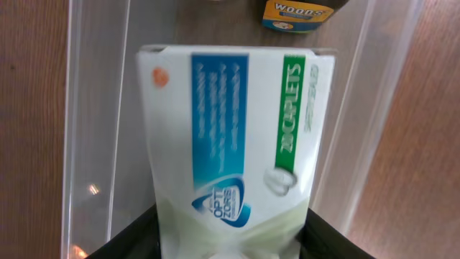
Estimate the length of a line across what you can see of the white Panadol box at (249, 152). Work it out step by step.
Real size ~ 5.0 cm
Opposite edges: (149, 152), (318, 152)
Size in pixels = 318 - 149 = 169 px
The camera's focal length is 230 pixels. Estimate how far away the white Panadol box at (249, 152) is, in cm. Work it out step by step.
Depth = focal length * real size / size in pixels = 230 * 5.0 / 169 = 6.8 cm
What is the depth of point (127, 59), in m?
0.200
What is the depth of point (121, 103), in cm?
20.8
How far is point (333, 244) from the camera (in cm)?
6.0
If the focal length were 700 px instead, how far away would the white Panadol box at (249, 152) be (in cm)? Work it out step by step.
Depth = focal length * real size / size in pixels = 700 * 5.0 / 169 = 20.7 cm
